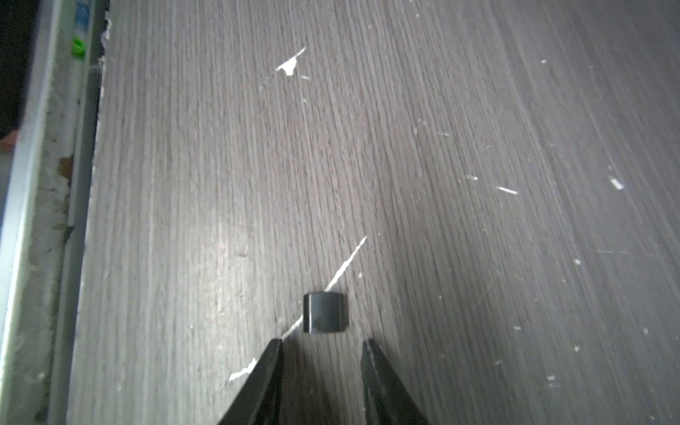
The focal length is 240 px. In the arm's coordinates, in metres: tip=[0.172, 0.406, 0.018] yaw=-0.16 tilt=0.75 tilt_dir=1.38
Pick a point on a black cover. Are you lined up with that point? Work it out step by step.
Black cover: at (326, 312)
Spot straight below the gripper: (328, 348)
Error right in the image: about -0.001 m
Error up in the image: about 0.014 m
Image right, in the arm's axes = (cos(yaw), sin(yaw)) = (cos(-0.16), sin(-0.16)) = (0.987, -0.159)
Image up, in the arm's axes = (-sin(yaw), cos(yaw)) = (0.159, 0.987)
Move = error right * image right + error up * image up = -0.001 * (0.987, -0.159) + 0.014 * (0.159, 0.987) = (0.001, 0.014) m
New position = tip + move = (0.172, 0.406) + (0.001, 0.014) = (0.173, 0.420) m
Length of the move = sqrt(0.001^2 + 0.014^2) = 0.014 m
Lined up (within 0.02 m)? 0.014 < 0.02, so yes
